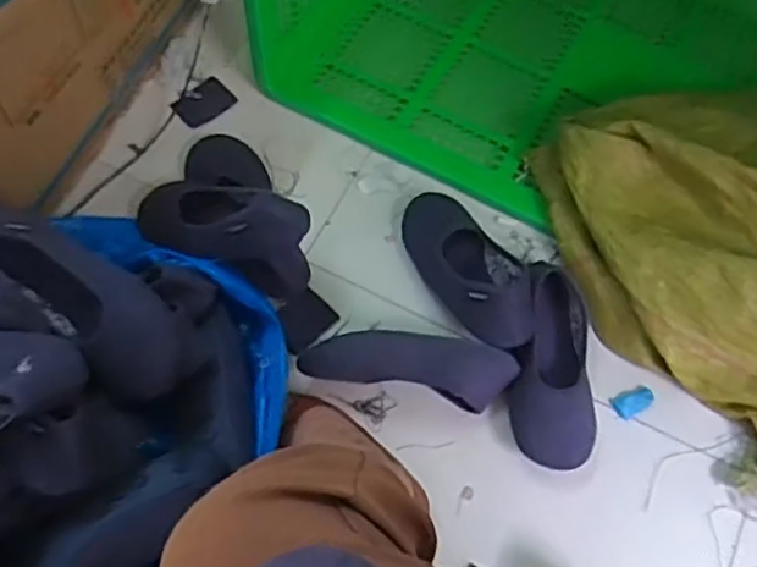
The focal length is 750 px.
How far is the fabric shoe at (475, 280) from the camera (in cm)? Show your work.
Edge pixels: (403, 212), (532, 335)
True span across the view: about 22.1 cm
Span in pixels = sqrt((532 - 403)^2 + (335 - 212)^2) = 178 px
Depth = focal length * true span / span in pixels = 750 * 22.1 / 178 = 93.1 cm
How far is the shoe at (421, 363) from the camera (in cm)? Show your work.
Edge pixels: (314, 344), (506, 386)
True span across the view: about 22.8 cm
Span in pixels = sqrt((506 - 314)^2 + (386 - 344)^2) = 197 px
Depth = focal length * true span / span in pixels = 750 * 22.8 / 197 = 86.8 cm
